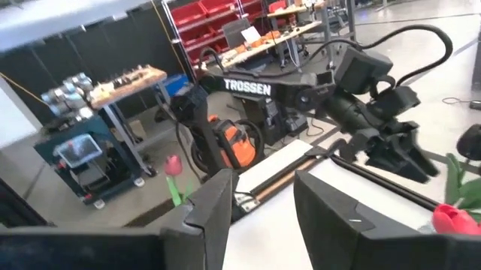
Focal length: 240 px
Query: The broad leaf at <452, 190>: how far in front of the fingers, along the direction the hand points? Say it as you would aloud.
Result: Twenty centimetres
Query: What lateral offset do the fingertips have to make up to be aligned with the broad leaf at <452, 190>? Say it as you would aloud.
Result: Right twenty-nine centimetres
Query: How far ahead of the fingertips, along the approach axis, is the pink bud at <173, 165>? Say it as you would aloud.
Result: Thirty-six centimetres
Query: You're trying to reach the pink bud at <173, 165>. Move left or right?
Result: Left
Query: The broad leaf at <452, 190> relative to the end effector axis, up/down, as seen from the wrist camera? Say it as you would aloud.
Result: Down fourteen centimetres
